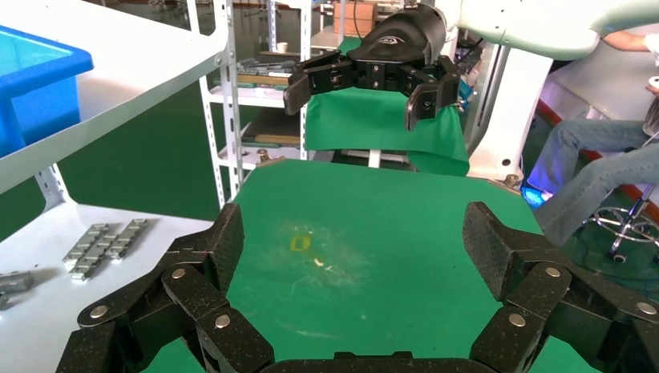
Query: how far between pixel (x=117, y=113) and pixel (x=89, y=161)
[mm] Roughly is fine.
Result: My estimate is 2374 mm.
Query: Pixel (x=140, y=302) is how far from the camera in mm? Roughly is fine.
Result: That's 98 mm.
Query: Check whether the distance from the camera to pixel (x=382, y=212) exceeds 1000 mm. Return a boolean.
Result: false
